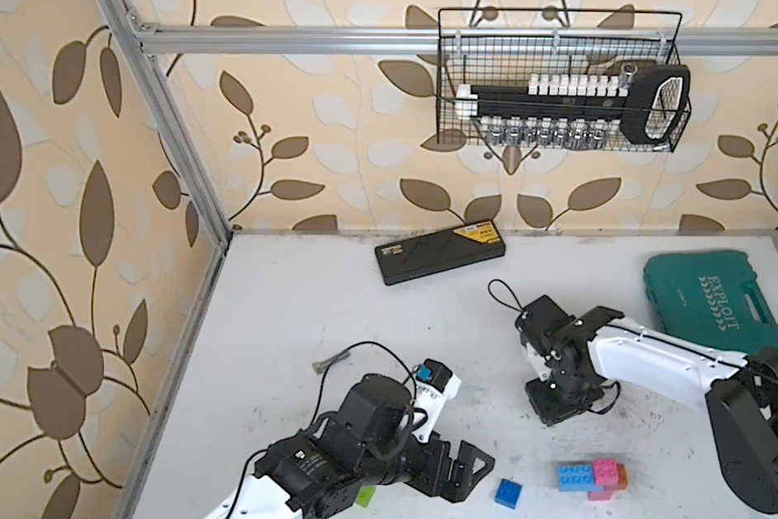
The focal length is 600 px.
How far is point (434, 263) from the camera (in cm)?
116.0
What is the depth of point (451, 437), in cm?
95.4
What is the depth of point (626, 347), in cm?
65.7
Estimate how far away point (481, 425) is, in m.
0.971
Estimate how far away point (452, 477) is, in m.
0.689
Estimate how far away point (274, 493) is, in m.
0.538
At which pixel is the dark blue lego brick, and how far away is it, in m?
(508, 492), 0.880 m
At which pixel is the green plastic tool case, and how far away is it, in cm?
(716, 298), 105.8 cm
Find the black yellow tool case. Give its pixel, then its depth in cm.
(413, 257), 116.7 cm
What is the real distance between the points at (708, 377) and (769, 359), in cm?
5.7
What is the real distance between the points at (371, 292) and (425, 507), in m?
0.441
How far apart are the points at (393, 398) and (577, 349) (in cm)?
23.7
